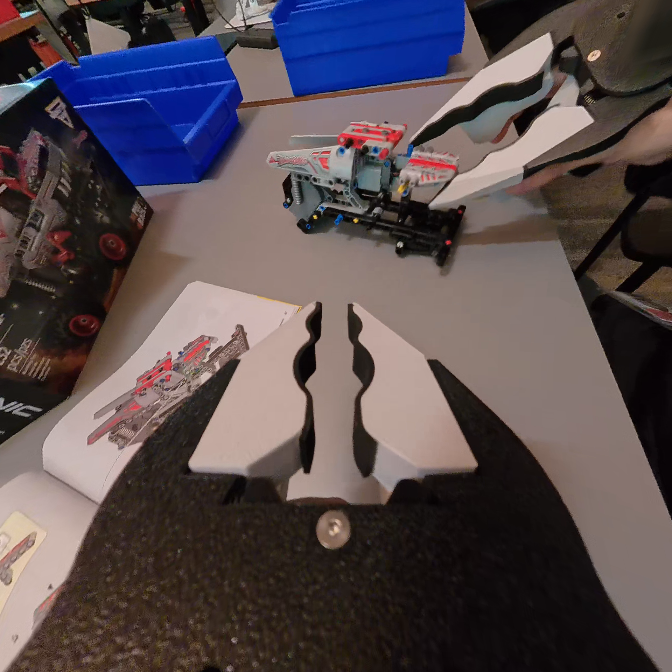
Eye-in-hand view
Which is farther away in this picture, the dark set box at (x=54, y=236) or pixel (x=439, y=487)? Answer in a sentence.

Checking the dark set box at (x=54, y=236) against pixel (x=439, y=487), the farther from the camera turns out to be the dark set box at (x=54, y=236).

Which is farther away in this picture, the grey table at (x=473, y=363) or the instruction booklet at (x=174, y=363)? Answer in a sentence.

Checking the grey table at (x=473, y=363) against the instruction booklet at (x=174, y=363), the farther from the camera turns out to be the instruction booklet.

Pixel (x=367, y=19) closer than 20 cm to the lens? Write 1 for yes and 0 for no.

0

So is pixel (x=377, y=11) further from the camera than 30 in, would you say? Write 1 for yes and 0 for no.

0

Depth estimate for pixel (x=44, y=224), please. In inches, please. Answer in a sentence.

Seen from the camera, pixel (x=44, y=224) lies at a depth of 9.4 in.

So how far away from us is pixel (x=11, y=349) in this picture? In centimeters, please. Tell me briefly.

The z-distance from the camera to pixel (x=11, y=349) is 20.6 cm.

